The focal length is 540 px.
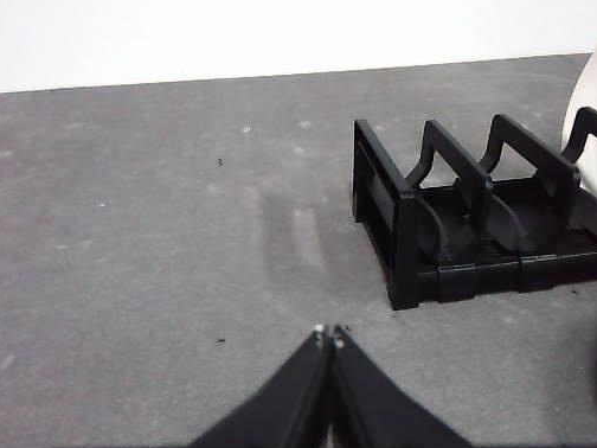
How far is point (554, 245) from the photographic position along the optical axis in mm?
334

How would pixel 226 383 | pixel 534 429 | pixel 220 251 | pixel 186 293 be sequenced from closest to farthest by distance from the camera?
1. pixel 534 429
2. pixel 226 383
3. pixel 186 293
4. pixel 220 251

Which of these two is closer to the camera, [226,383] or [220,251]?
[226,383]

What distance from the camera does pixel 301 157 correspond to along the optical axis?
0.525m

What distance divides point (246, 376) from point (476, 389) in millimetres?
118

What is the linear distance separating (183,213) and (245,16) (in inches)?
16.28

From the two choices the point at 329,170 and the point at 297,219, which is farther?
the point at 329,170

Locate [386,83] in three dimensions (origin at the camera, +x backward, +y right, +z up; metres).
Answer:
(-0.723, 0.119, 0.189)

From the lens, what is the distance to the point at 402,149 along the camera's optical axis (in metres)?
0.533

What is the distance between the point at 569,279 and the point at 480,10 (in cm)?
57.3

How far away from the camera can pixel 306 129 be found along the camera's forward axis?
0.585m

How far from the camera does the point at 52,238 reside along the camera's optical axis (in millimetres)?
408

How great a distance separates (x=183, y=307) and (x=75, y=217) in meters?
0.156

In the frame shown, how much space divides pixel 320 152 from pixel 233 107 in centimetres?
17.1

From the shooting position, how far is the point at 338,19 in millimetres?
761

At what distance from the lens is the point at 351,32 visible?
2.533ft

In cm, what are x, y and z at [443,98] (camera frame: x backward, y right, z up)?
(-65.7, 17.9, 15.4)

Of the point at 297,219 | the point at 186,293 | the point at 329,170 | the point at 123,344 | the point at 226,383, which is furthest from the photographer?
the point at 329,170

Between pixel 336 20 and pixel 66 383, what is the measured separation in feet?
2.055

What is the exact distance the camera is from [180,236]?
405mm

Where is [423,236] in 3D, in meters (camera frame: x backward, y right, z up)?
(-0.355, 0.083, -0.008)

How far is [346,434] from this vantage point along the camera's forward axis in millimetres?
97

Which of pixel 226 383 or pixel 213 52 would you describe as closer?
pixel 226 383
